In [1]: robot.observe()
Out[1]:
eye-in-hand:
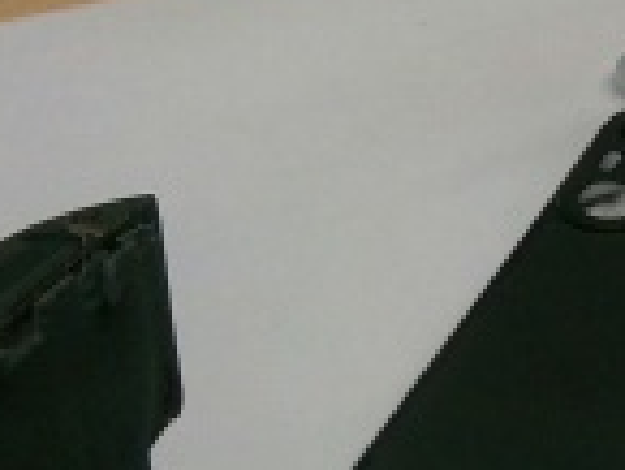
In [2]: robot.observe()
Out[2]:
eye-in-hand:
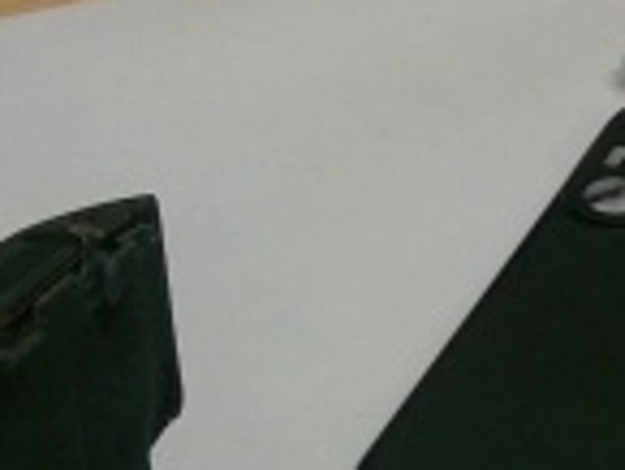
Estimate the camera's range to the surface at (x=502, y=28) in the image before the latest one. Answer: Approximately 36 centimetres
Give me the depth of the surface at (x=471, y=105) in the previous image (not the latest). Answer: Approximately 32 centimetres
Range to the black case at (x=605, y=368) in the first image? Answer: Approximately 21 centimetres
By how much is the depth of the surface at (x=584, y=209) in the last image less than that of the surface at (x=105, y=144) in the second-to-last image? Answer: 9 centimetres
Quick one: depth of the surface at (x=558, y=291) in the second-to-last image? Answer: Approximately 23 centimetres
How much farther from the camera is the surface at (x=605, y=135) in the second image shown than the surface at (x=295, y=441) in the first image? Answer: 5 centimetres
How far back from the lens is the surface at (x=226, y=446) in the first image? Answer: Approximately 23 centimetres
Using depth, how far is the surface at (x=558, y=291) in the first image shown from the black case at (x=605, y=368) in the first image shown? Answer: Approximately 3 centimetres
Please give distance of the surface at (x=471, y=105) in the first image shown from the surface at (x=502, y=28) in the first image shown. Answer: Approximately 6 centimetres
